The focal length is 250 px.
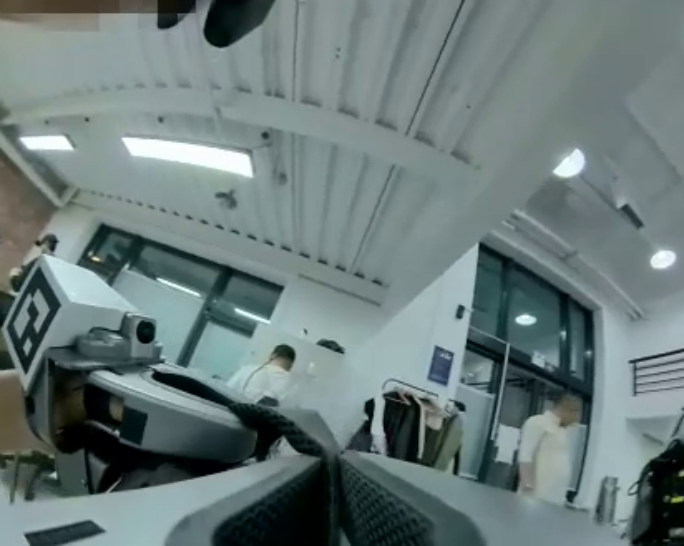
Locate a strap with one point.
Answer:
(331, 535)

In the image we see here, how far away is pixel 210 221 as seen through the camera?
10.156 feet

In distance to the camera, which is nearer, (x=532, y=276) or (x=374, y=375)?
(x=374, y=375)

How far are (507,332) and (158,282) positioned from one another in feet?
17.682

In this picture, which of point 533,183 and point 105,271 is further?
point 105,271

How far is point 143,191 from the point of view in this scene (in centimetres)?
283.9

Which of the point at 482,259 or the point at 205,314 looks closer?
the point at 205,314

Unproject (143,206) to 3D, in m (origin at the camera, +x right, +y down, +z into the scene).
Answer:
(-2.923, -1.125, 3.212)

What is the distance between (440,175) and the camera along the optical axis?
1.454 meters

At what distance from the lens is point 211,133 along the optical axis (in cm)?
186.2

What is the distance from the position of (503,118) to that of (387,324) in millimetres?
2370

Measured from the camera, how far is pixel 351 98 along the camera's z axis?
1388mm

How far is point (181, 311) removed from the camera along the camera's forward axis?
3.026 m

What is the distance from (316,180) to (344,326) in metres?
1.661

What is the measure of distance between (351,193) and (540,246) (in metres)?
3.751

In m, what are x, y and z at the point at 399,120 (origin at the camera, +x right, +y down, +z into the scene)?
(0.332, -0.910, 1.412)

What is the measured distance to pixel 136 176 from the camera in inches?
101.26

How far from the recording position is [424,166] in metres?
1.454
